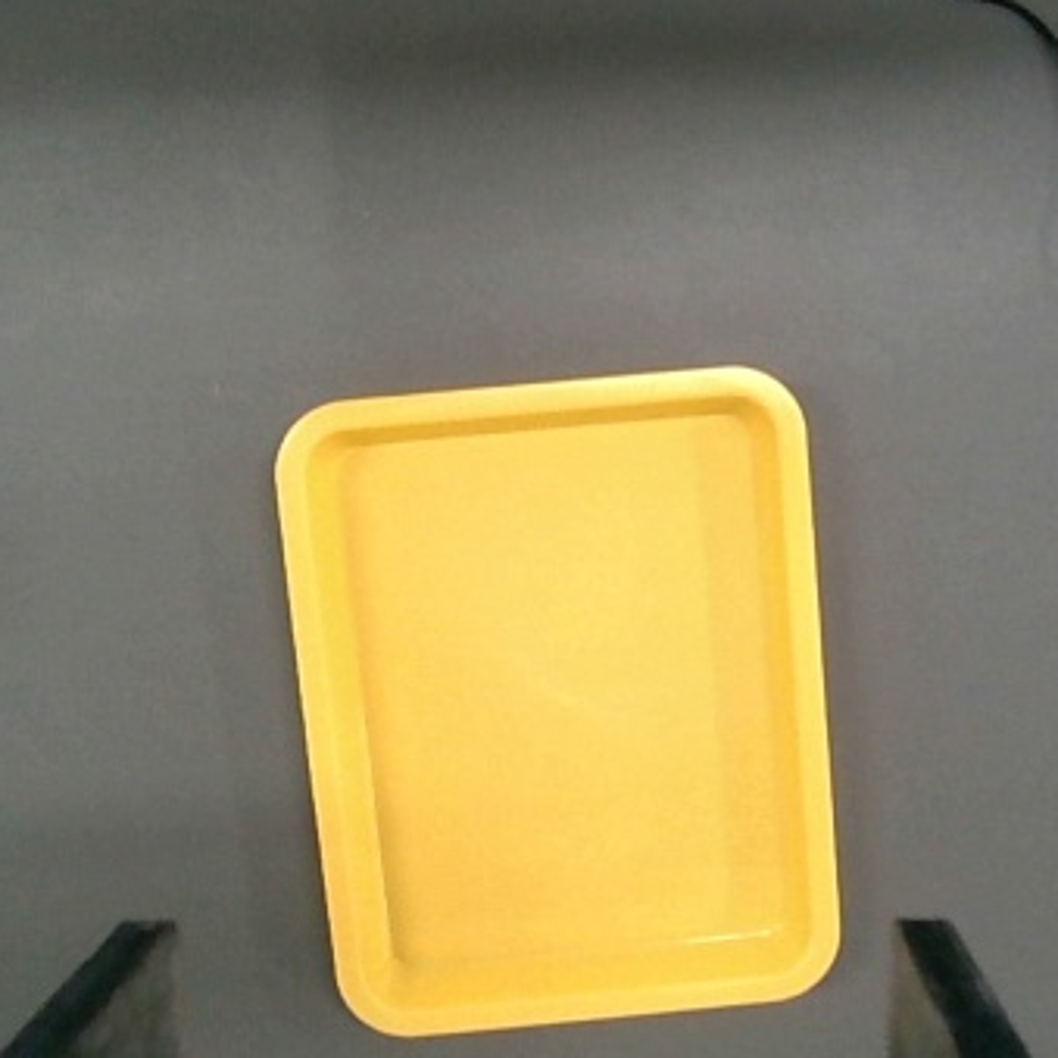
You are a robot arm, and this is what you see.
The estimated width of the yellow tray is 10.4 inches.
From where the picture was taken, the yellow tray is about 25.2 inches away.
